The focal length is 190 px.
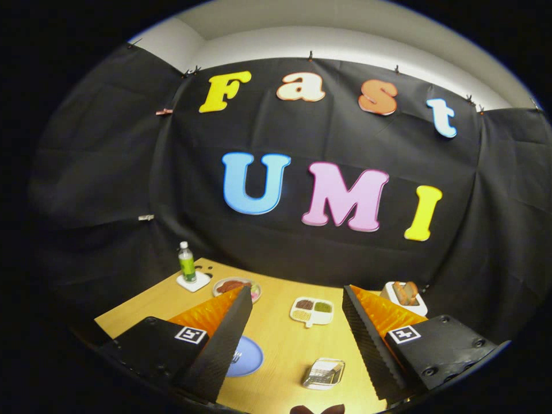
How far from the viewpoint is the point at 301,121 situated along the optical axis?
2.607 feet

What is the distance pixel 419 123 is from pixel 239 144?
914mm

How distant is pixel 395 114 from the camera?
2.187ft

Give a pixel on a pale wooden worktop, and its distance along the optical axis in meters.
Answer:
[279, 333], 0.489 meters

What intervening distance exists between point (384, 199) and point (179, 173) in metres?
1.12

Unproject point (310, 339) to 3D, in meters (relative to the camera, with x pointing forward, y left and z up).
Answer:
(0.456, -0.094, -0.489)

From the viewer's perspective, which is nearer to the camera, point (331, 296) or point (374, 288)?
point (331, 296)

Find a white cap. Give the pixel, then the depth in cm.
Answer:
[184,245], 73.5 cm

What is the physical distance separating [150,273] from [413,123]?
5.906 feet

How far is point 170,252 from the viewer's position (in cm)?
113.3

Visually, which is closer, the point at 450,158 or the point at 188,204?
the point at 450,158

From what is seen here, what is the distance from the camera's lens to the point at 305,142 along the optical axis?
2.647 ft

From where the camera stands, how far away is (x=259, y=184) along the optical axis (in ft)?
2.93

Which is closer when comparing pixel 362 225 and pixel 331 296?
pixel 331 296

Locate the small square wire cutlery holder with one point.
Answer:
[324,373]

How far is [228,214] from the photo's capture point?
965 millimetres

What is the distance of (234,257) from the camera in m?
1.00

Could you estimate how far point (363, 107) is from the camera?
0.71 m

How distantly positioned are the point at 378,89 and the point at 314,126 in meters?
0.43

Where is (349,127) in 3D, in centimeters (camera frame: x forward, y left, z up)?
(74.2, -32.0, 42.3)

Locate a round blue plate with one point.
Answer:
(246,356)
